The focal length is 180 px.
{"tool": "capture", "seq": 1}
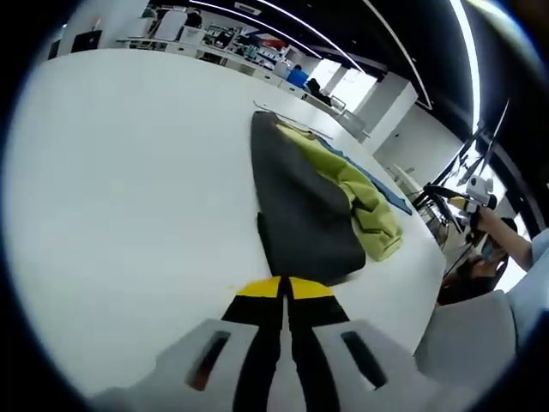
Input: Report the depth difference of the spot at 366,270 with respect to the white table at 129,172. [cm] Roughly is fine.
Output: The spot at 366,270 is farther by 8 centimeters.
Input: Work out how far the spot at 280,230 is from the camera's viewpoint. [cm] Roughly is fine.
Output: About 15 centimeters.
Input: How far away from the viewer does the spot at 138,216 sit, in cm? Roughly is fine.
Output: Approximately 10 centimeters.
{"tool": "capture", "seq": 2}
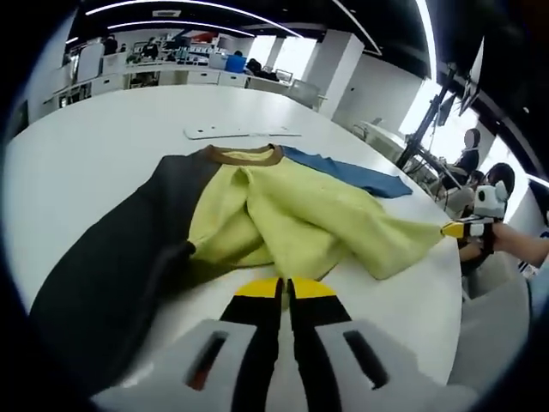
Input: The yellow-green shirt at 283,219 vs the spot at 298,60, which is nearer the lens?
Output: The closer one is the yellow-green shirt at 283,219.
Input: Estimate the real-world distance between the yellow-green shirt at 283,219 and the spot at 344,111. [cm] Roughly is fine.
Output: Best guess: 522 centimeters.
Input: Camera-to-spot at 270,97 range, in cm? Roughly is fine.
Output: It's roughly 82 centimeters from the lens.
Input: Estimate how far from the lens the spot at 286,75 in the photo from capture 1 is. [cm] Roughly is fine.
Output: That's 228 centimeters.
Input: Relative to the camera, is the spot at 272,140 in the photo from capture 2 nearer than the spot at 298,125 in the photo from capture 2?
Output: yes
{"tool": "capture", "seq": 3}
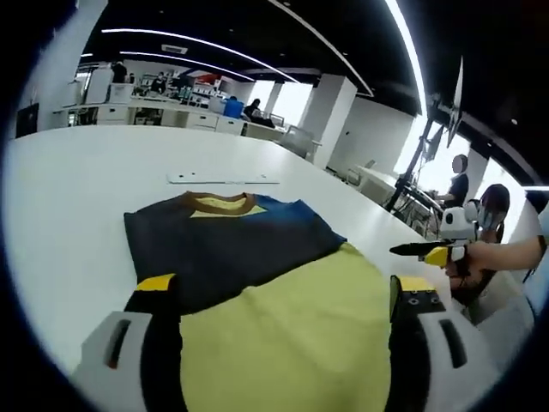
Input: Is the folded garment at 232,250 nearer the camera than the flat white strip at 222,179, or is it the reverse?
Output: The folded garment is the nearer one.
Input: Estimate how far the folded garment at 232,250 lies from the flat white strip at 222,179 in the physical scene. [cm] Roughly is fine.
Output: Just about 23 centimeters.
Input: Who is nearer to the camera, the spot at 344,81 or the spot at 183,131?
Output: Closer: the spot at 183,131
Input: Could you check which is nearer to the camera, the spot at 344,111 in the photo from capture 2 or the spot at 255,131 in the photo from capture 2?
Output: Looks like the spot at 255,131 in the photo from capture 2.
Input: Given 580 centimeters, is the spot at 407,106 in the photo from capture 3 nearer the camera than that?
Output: yes
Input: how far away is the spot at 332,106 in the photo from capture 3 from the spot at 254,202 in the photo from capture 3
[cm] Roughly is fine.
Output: approx 423 centimeters
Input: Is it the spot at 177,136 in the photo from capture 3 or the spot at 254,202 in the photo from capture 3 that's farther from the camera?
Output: It would be the spot at 177,136 in the photo from capture 3.
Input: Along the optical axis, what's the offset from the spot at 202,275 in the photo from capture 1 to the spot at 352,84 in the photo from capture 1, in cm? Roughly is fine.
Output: 453 centimeters behind.
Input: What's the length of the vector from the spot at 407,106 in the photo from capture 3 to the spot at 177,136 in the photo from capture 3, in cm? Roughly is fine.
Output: It comes to 516 centimeters.
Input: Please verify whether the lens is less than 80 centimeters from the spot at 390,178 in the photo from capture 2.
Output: yes
